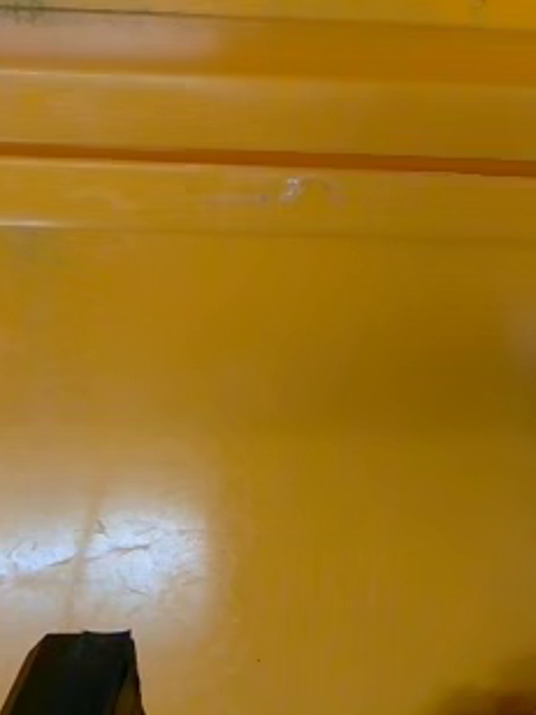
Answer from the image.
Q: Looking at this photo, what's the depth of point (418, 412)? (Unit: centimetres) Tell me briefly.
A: Along the camera's viewing axis, point (418, 412) is 27.8cm out.
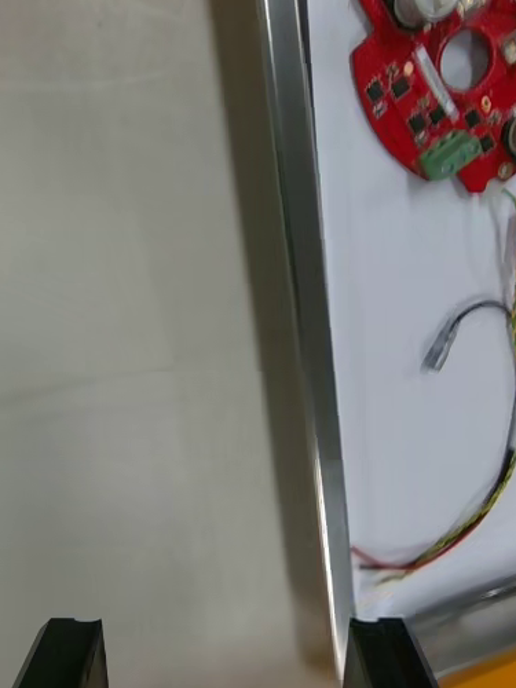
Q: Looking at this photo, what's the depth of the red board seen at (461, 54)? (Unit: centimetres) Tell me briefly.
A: Along the camera's viewing axis, the red board seen at (461, 54) is 20.0cm out.
